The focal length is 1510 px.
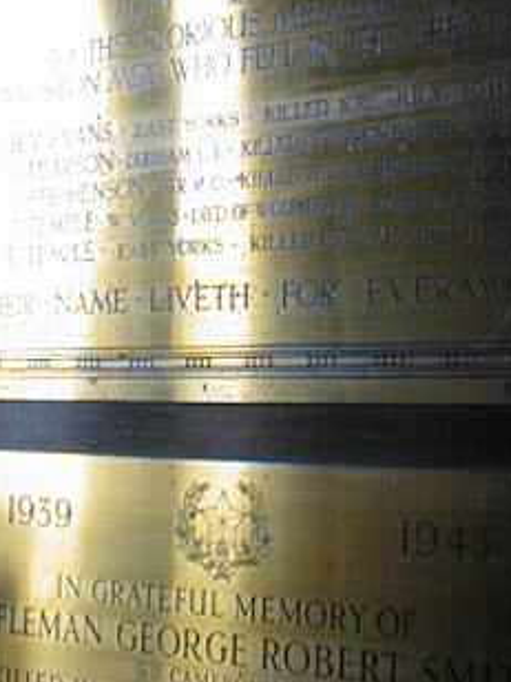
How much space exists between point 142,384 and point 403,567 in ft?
1.24

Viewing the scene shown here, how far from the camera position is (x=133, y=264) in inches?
66.6

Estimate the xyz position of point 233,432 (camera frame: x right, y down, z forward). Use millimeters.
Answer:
(-23, 96, 1598)

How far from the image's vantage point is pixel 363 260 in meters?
1.51

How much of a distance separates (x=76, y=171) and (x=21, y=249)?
0.12 meters

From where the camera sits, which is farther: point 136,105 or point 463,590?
point 136,105

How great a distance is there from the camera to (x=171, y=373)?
1650mm

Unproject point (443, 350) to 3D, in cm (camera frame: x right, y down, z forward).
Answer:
(18, 1, 145)

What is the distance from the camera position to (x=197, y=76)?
165cm

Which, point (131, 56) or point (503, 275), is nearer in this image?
point (503, 275)

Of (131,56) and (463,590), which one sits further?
(131,56)

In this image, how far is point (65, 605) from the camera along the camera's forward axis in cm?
174

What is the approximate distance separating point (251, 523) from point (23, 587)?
35 centimetres

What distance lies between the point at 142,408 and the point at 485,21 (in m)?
0.57

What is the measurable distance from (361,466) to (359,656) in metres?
0.18

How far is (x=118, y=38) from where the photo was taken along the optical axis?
1725 mm

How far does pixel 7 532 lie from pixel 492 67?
31.6 inches

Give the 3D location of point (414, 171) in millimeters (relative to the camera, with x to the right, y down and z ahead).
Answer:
(157, -167, 1475)

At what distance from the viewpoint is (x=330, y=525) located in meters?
1.52

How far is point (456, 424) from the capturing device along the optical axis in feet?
4.72

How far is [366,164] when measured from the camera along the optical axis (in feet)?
4.96
